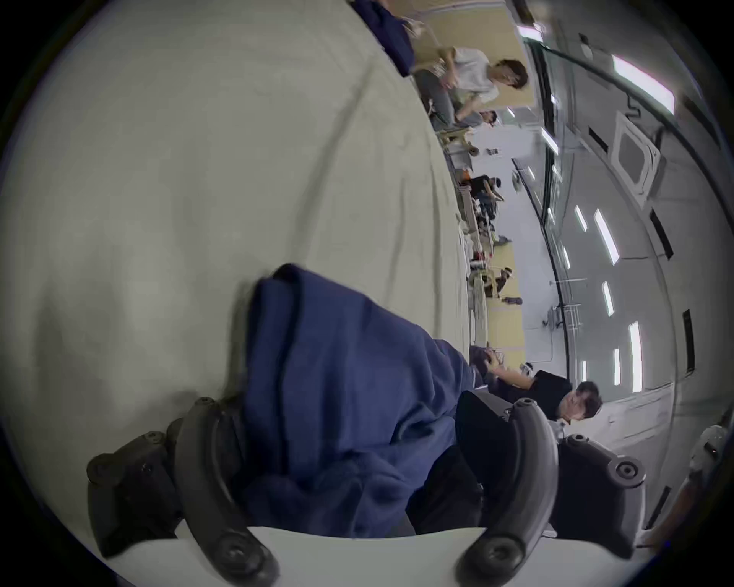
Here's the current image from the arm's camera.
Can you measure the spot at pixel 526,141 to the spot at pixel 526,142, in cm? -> Around 5 centimetres.
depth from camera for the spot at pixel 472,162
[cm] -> It's roughly 638 centimetres from the lens.
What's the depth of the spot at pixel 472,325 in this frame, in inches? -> The spot at pixel 472,325 sits about 103 inches away.
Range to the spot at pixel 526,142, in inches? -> Depth: 194 inches.
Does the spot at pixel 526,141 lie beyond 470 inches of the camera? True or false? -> false
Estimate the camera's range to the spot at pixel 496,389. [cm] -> Approximately 107 centimetres.
